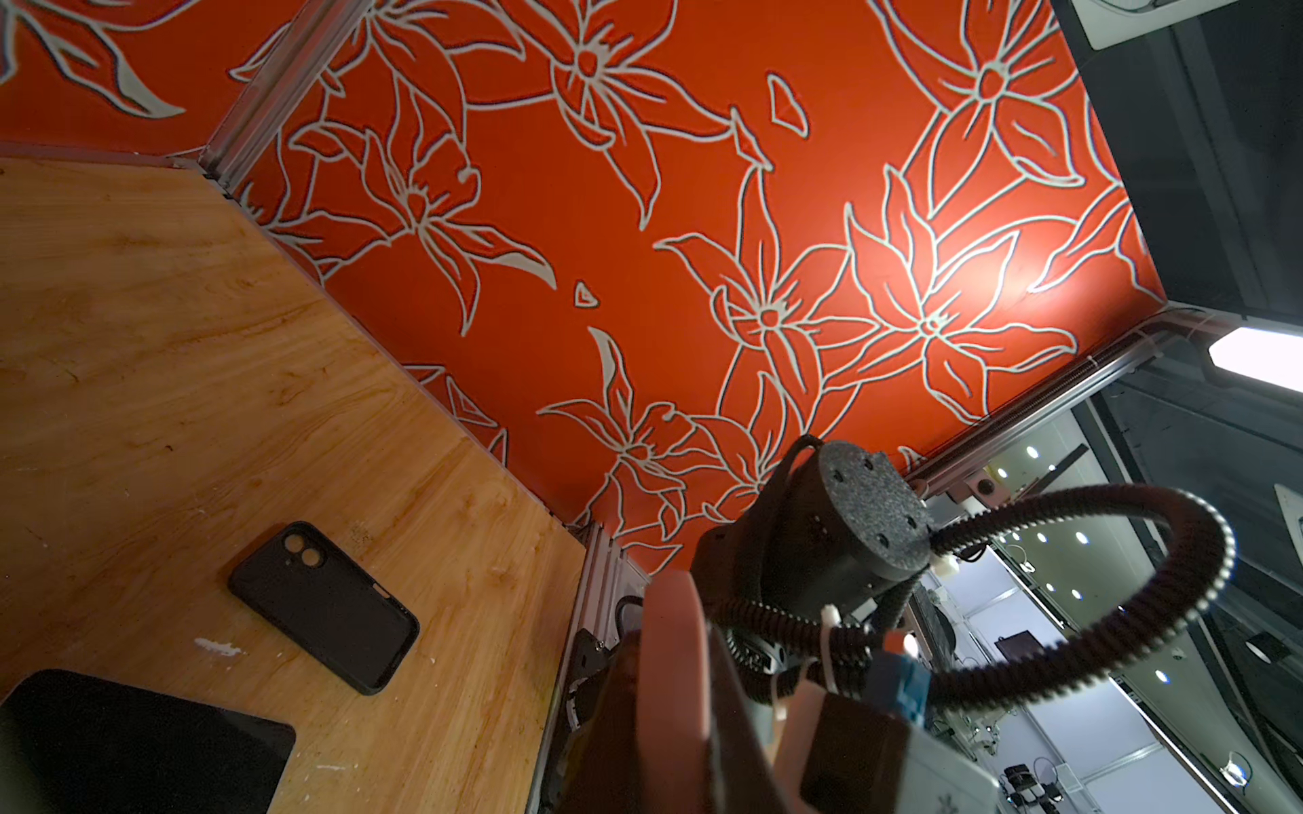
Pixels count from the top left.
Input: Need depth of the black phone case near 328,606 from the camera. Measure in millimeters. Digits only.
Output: 399
